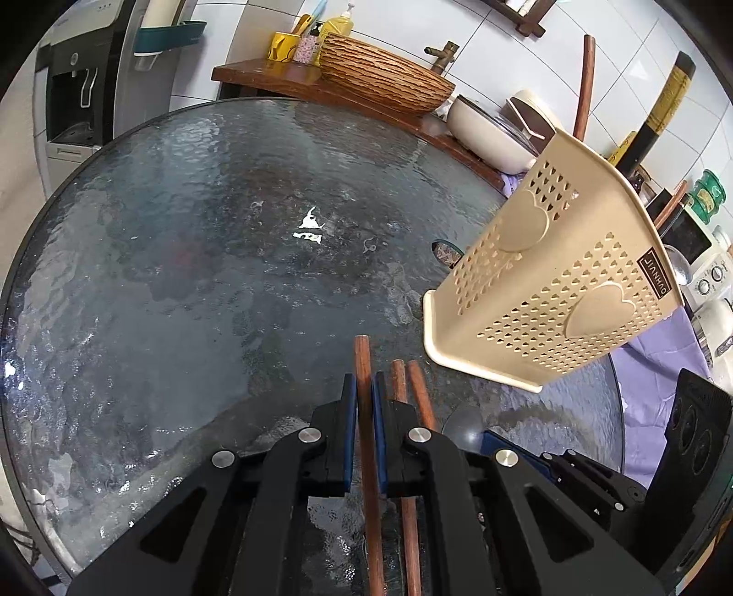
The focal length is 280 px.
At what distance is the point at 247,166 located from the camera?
8.69 inches

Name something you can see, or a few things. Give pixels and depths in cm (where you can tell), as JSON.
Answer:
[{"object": "water dispenser", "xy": [78, 87]}, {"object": "beige perforated utensil holder", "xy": [559, 284], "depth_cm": 11.1}, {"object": "round textured glass table", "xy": [183, 275]}, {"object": "purple cloth", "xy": [655, 367]}, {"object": "woven basket", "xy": [385, 78], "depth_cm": 47.7}, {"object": "white pot", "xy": [486, 133], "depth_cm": 54.5}]

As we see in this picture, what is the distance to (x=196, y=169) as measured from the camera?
192 millimetres

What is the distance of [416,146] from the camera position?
0.45 metres

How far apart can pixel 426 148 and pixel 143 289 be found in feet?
1.71

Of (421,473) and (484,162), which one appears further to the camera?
(484,162)

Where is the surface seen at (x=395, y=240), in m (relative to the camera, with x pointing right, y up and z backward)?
(0.026, 0.059, -0.242)

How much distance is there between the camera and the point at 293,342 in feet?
0.49

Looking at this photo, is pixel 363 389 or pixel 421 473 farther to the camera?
pixel 363 389

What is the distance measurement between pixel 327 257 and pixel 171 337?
0.12 metres

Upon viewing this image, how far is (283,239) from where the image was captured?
18.8cm

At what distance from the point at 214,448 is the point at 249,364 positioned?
1.85 inches

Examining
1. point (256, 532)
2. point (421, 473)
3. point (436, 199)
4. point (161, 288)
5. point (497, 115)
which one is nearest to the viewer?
point (256, 532)

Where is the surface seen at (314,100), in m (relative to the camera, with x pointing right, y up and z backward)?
(-0.113, 0.464, -0.494)

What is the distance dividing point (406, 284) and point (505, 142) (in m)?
0.59

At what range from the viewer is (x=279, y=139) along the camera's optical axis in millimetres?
273

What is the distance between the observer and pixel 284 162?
0.808ft

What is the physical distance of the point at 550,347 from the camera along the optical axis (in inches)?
6.08
